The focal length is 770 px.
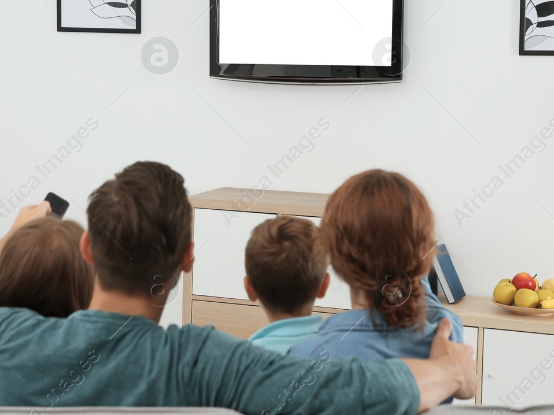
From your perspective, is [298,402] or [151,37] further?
[151,37]

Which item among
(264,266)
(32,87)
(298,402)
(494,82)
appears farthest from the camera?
(32,87)

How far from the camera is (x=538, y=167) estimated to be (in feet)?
10.8

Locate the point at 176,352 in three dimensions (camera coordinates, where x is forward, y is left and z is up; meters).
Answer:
(1.17, 0.15, -0.22)

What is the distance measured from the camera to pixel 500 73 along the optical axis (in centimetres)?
329

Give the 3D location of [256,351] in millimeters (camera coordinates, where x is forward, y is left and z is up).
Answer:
(1154, 31, -214)

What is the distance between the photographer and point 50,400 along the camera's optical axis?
121 centimetres

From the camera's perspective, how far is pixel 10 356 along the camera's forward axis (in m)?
1.19

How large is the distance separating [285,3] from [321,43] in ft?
0.80

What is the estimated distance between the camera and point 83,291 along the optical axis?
146 cm

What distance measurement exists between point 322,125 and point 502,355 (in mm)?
1284

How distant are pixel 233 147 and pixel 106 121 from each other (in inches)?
26.7

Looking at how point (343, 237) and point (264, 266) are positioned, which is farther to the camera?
point (264, 266)

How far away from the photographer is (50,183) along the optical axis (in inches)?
155

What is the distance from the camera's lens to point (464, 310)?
3.09 meters

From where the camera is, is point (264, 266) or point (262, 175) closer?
point (264, 266)

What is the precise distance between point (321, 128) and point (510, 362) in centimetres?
132

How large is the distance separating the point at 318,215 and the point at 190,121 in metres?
0.94

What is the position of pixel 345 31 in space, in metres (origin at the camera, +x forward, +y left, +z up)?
(3.39, -0.31, 0.78)

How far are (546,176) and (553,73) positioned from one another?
44 cm

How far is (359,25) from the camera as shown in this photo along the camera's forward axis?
3.36 meters

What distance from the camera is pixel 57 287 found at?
1.40 m

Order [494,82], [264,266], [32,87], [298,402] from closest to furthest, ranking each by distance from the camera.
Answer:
[298,402] < [264,266] < [494,82] < [32,87]
